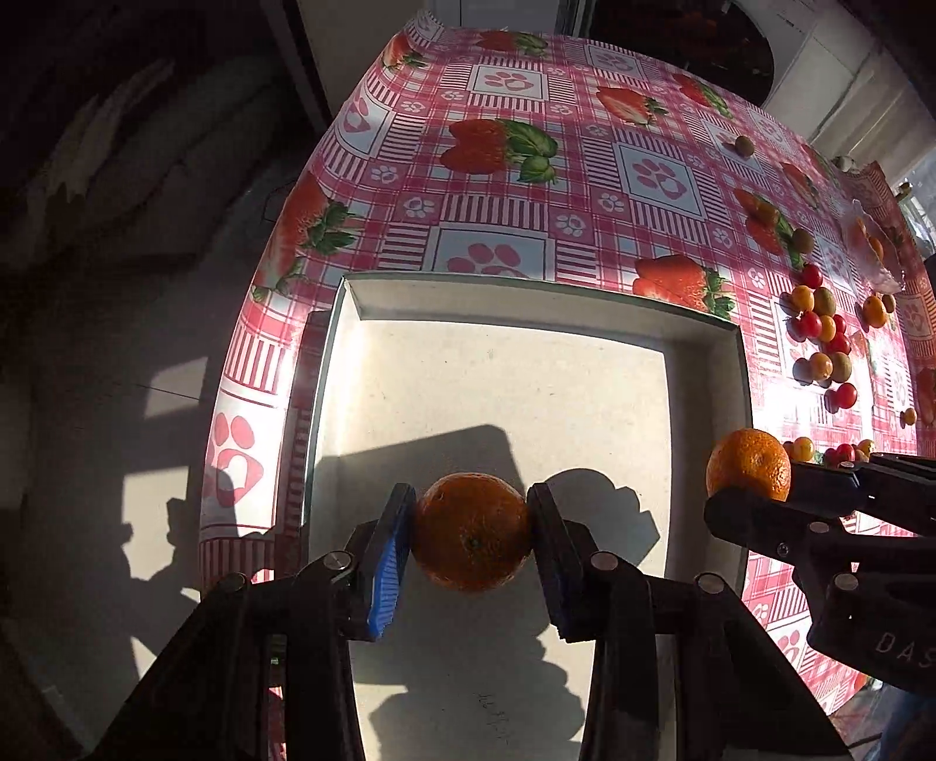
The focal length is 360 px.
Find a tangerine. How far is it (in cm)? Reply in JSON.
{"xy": [472, 530], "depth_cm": 9.6}
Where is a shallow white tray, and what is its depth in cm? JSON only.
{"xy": [606, 397], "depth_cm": 18.2}
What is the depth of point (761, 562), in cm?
16.1
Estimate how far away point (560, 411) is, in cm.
17.9
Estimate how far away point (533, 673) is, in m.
0.148
